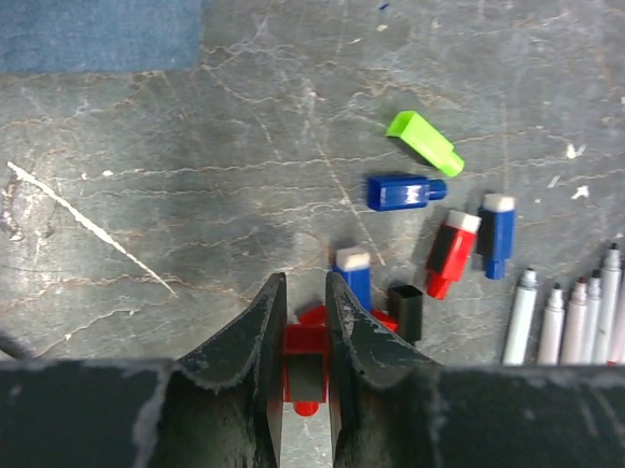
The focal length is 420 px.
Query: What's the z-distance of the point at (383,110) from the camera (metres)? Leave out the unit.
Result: 0.17
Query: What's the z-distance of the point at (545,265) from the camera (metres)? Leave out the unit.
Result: 0.23
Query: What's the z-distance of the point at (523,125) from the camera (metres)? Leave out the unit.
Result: 0.20
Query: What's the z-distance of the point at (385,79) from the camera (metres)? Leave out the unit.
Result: 0.17
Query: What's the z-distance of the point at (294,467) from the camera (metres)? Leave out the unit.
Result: 0.20
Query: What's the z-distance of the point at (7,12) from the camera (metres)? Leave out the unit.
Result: 0.10
